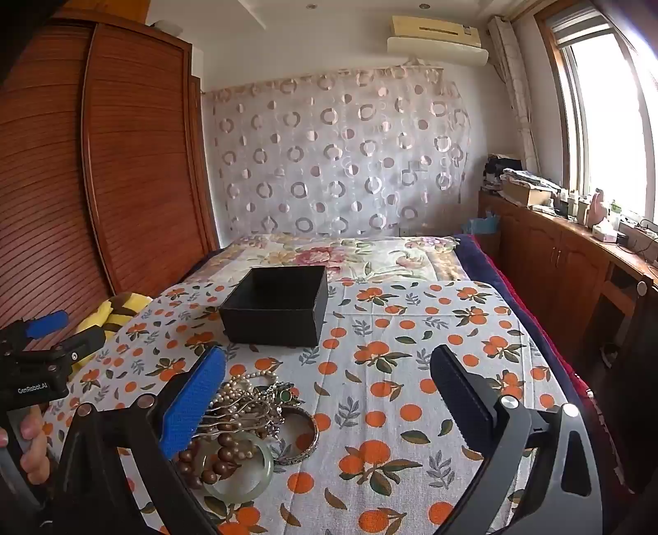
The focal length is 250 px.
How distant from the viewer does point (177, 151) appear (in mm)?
1063

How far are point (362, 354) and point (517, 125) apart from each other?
7.494 feet

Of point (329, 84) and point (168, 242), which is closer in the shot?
point (168, 242)

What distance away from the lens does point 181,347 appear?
32.4 centimetres

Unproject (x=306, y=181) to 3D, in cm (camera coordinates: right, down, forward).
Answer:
(-18.1, -83.9, 210.7)

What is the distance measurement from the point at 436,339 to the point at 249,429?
0.25 meters

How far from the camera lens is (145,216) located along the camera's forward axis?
910 millimetres

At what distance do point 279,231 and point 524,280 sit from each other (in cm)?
209.1

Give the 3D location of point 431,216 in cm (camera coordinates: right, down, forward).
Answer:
(91.6, -53.7, 206.1)

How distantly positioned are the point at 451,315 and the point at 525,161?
2015mm

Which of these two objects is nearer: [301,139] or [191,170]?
[191,170]

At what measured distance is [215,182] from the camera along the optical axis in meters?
2.18

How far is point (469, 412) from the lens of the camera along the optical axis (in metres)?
0.07

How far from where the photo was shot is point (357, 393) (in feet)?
0.80

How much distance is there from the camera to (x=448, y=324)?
32.5 cm

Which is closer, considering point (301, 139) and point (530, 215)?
point (530, 215)

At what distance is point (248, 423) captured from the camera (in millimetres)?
211
